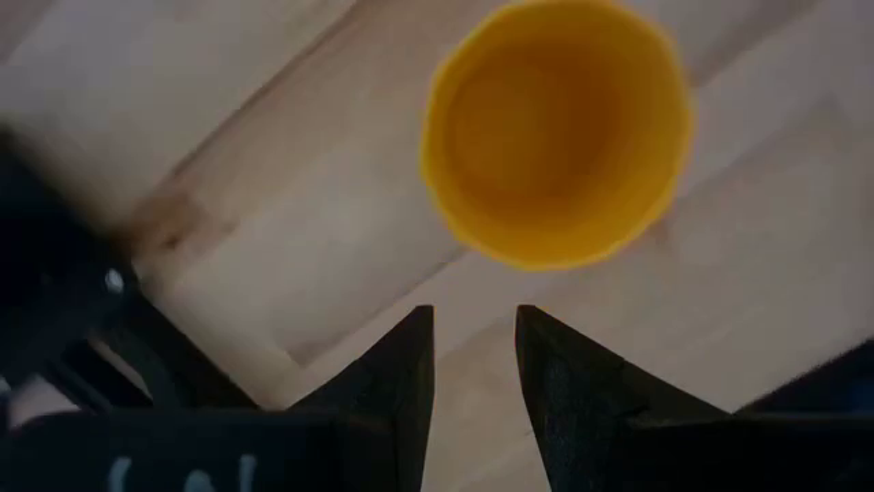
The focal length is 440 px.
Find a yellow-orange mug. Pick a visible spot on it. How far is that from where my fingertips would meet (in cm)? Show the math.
Where the fingertips would meet: pixel (481, 327), depth ≈ 11.0 cm
Yellow-orange mug: pixel (556, 138), depth ≈ 23.2 cm
Forward = object depth − fingertip depth = 23.2 − 11.0 = 12.2 cm
Right of the fingertips ≈ 5.1 cm
Down from the fingertips ≈ -7.8 cm
Total distance = √(forward² + right² + down²) = √(12.2² + 5.1² + (-7.8)²) = 15.4 cm
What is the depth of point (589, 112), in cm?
20.9
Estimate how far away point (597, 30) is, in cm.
14.3
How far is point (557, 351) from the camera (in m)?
0.078
